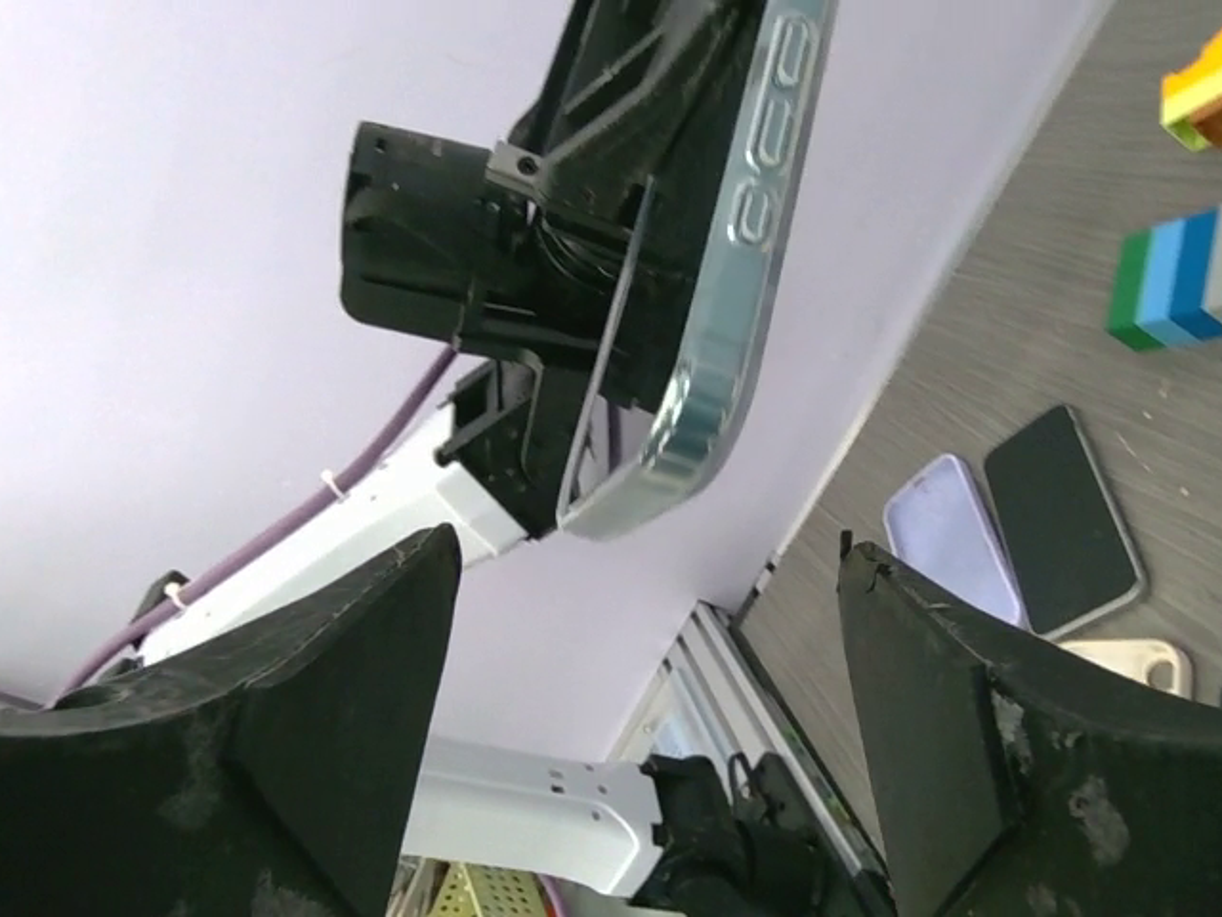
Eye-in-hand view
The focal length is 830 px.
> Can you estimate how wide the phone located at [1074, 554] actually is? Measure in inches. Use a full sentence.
The width across the phone located at [1074, 554] works out to 2.7 in.
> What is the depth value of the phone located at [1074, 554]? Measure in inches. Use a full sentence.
The distance between the lens and the phone located at [1074, 554] is 18.6 in.
